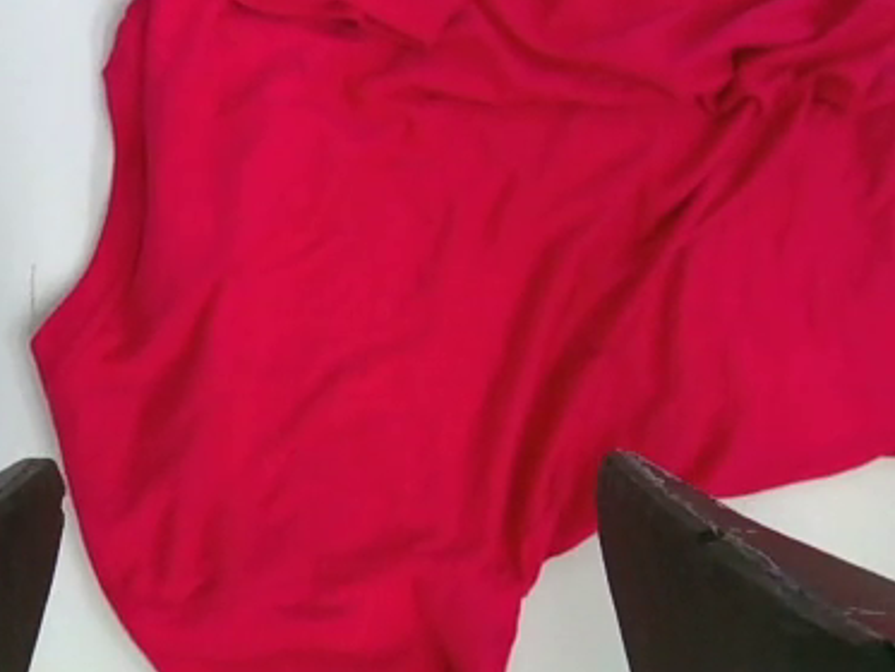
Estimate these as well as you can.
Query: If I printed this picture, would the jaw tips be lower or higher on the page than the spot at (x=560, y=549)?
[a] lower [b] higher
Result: b
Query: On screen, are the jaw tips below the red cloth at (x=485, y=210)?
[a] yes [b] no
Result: a
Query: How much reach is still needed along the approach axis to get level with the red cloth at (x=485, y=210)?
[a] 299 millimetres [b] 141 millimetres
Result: a
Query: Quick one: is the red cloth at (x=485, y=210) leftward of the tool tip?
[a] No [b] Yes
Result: a
